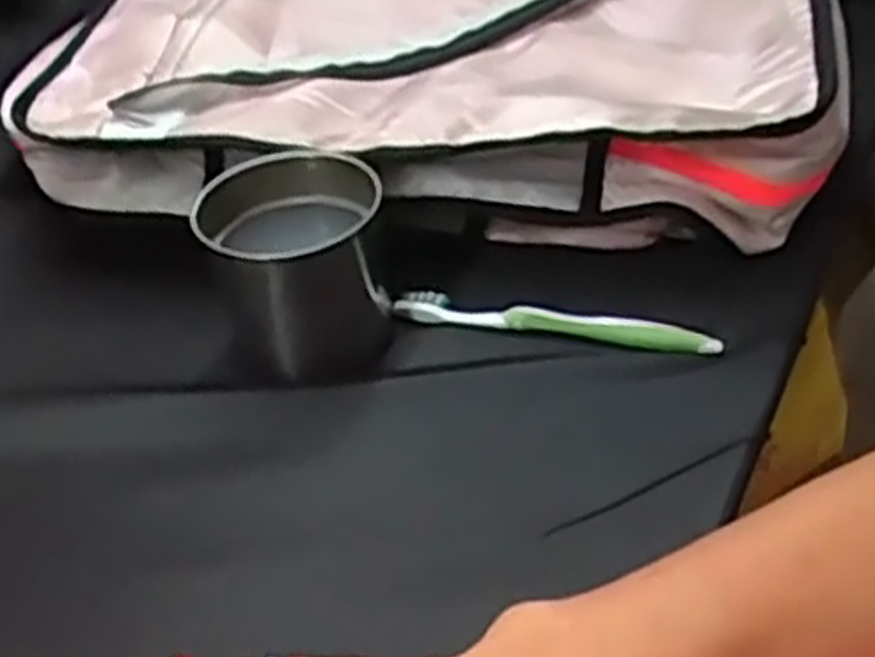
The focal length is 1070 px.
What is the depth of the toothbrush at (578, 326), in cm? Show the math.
Edges: (394, 303), (723, 343)
Real span across the line of sight ≈ 19.1 cm
Span in pixels = √((723 - 394)² + (343 - 303)²) = 331 px
Distance = focal length · real span / span in pixels = 1070 · 19.1 / 331 = 61.7 cm
